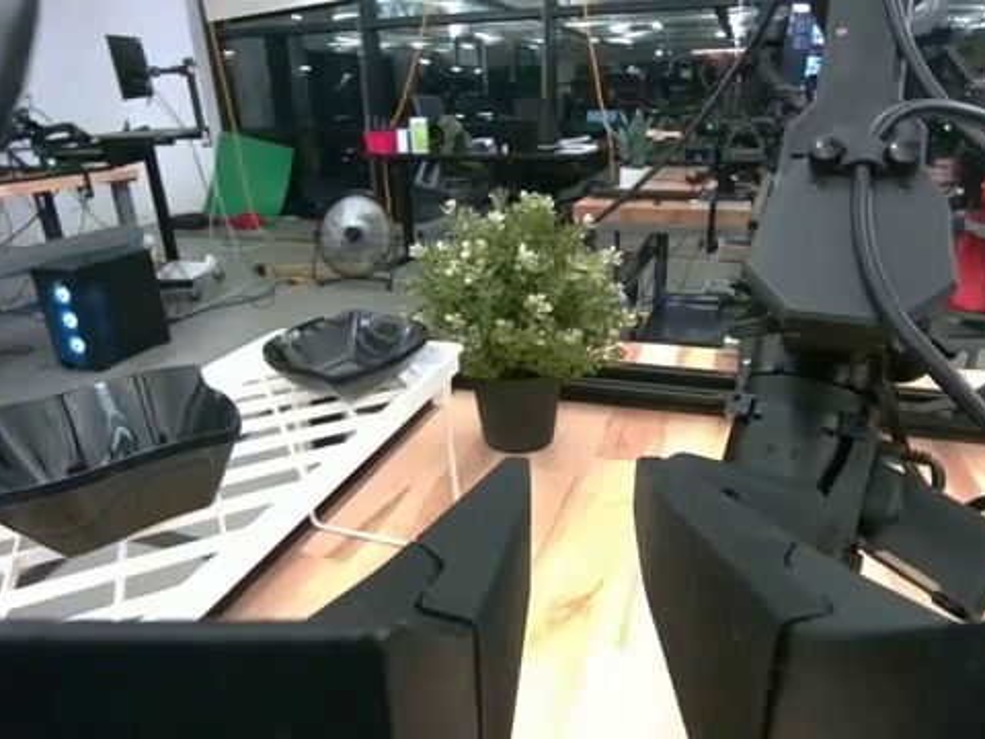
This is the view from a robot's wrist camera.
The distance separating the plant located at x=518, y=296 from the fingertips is 410 millimetres.
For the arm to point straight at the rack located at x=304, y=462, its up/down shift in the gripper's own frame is 80 millimetres down.
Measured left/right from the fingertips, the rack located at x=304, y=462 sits 108 millimetres left.
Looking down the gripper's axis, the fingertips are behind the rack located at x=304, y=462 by 164 millimetres.
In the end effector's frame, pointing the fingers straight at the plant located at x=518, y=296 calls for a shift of 17 millimetres left and 61 millimetres down.
